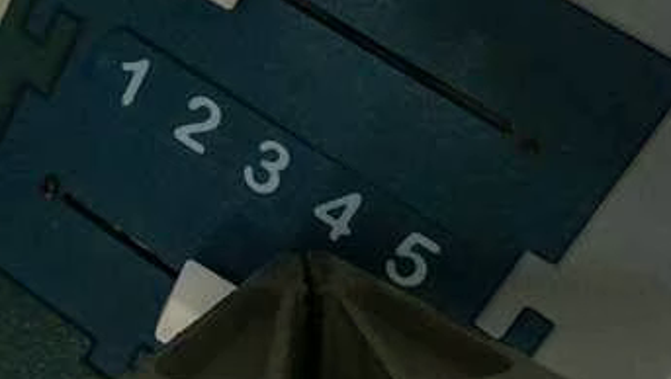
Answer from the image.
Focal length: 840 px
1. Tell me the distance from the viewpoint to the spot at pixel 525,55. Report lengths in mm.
Roughly 137 mm.
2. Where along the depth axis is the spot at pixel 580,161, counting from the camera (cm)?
Roughly 13.9 cm.
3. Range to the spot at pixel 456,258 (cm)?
Roughly 14.7 cm.
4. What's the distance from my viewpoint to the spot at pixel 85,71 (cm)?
Roughly 15.4 cm.
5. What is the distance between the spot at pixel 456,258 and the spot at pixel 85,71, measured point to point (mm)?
Roughly 77 mm.
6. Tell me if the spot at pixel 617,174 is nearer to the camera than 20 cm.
Yes.
